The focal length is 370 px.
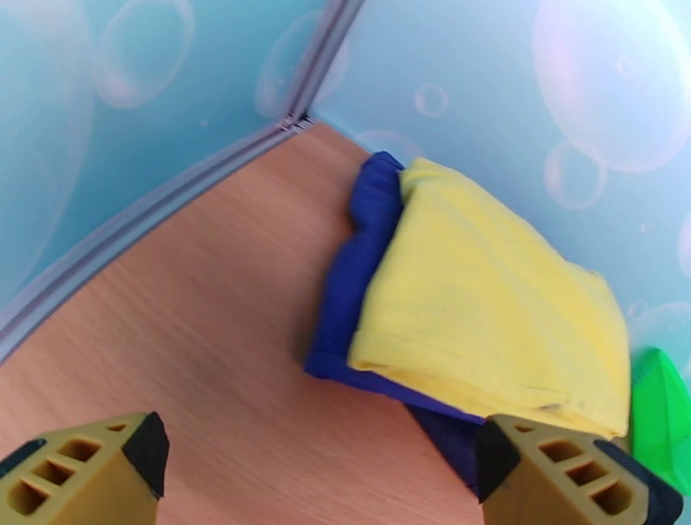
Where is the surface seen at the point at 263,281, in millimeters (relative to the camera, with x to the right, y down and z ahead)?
(-49, 12, 290)

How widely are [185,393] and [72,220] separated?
0.584 feet

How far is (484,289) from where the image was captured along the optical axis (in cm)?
27.3

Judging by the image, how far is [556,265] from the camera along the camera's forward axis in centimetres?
33.7

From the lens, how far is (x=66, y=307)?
0.204 m

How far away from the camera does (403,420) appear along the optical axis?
26.2 cm

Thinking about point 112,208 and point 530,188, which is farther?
point 530,188

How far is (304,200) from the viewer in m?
0.368

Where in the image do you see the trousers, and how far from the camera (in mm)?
[491,312], 263 mm

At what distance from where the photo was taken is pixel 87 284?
0.221m

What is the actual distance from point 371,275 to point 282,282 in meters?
0.076

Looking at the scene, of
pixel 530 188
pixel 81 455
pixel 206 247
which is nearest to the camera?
pixel 81 455

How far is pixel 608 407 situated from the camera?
9.96 inches

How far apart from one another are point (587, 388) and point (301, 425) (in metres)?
0.263

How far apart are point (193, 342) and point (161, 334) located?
2.3 cm

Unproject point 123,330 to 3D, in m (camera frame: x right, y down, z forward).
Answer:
(-0.137, 0.044, 0.217)

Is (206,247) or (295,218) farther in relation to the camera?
(295,218)

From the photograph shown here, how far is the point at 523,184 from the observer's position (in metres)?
0.448
